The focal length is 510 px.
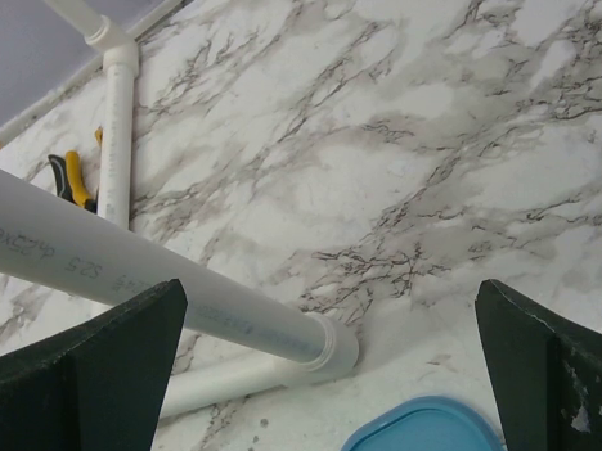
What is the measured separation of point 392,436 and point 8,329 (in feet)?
1.276

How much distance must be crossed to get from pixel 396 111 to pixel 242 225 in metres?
0.147

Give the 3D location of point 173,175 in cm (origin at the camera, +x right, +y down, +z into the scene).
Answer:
(-11.3, -4.5, 46.1)

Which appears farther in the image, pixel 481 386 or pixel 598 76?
pixel 598 76

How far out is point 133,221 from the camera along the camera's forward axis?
464 millimetres

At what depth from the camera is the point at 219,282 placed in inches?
7.96

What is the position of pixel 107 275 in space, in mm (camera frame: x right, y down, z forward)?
(-57, 15, 153)

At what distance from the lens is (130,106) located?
1.669ft

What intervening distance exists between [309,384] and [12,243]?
9.15 inches

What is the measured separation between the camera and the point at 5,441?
78 mm

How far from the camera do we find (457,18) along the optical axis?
37.1cm

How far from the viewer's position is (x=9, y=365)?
0.300ft

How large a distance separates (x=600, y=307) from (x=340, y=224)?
173 millimetres

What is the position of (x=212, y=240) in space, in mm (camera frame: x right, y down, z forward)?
(-69, 12, 410)

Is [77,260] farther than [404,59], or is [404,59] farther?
[404,59]

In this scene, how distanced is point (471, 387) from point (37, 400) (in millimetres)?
246

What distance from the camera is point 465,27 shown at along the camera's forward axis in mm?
365

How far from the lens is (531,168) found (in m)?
0.303

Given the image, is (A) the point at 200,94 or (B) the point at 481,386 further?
(A) the point at 200,94

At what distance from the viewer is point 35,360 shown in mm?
93

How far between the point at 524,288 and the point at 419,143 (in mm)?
125

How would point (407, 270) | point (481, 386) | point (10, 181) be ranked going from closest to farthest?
point (10, 181) → point (481, 386) → point (407, 270)

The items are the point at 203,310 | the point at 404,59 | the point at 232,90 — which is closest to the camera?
the point at 203,310
